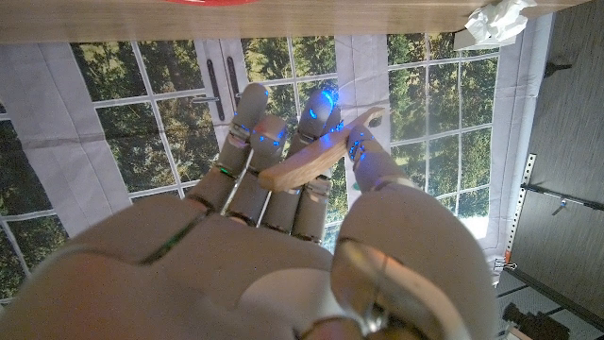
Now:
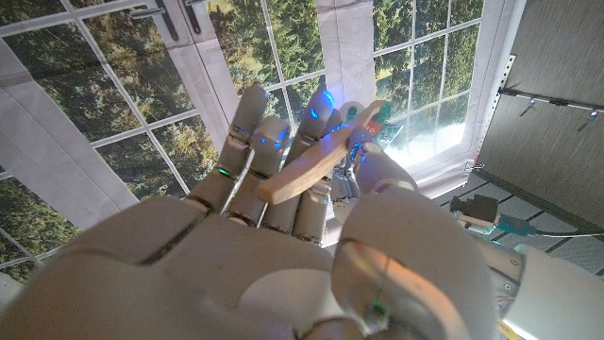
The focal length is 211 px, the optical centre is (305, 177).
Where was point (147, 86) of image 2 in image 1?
[190, 152]
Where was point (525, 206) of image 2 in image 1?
[581, 325]
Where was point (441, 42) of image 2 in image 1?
[454, 140]
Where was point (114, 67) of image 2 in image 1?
[168, 135]
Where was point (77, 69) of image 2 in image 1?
[140, 134]
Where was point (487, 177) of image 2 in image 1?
[525, 278]
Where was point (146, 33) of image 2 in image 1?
[200, 113]
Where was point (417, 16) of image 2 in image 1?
[430, 117]
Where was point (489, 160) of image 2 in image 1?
[524, 259]
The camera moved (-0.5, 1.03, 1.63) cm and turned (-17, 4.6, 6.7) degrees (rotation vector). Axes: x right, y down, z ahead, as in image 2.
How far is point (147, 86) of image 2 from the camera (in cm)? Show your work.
In image 1: (190, 152)
Lens distortion: small, but non-square pixels can throw off triangulation
Depth ≈ 44.8 cm
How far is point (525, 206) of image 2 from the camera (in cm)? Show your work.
In image 1: (581, 325)
Lens distortion: small, but non-square pixels can throw off triangulation
Depth ≈ 163.4 cm
